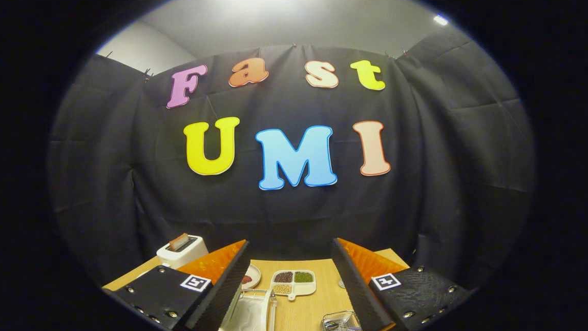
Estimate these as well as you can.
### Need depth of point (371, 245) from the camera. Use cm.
69.5

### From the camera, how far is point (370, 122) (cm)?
72.8

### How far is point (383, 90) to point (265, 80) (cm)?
62.6

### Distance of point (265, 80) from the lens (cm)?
73.7

